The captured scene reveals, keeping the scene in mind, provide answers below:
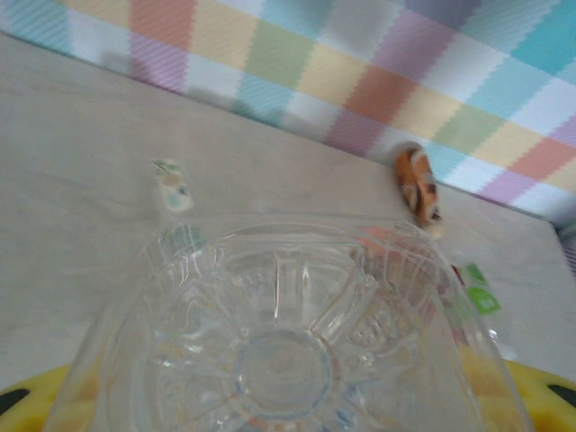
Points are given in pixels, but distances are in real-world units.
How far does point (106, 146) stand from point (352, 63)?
378 millimetres

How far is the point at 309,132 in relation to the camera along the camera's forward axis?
2.122ft

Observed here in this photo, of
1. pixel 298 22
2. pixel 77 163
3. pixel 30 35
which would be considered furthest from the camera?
pixel 30 35

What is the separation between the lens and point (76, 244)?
40.4 cm

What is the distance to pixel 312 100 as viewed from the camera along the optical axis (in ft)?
1.94

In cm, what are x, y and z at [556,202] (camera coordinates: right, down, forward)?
(58.2, -3.0, 74.4)

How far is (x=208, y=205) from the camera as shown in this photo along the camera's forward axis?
494mm

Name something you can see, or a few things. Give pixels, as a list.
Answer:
- clear plastic bottle (288,351)

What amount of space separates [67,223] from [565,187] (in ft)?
2.88

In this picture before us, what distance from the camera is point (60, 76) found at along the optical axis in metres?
0.53

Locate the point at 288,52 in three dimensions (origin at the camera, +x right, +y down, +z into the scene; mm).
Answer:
(8, -247, 528)

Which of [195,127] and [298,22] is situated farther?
[195,127]

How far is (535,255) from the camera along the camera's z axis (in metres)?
0.69

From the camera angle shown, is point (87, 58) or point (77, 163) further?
point (87, 58)

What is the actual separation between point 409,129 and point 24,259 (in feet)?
1.95

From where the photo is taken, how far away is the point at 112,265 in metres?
0.41

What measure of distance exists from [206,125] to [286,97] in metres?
0.14

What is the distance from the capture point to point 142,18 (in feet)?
1.66
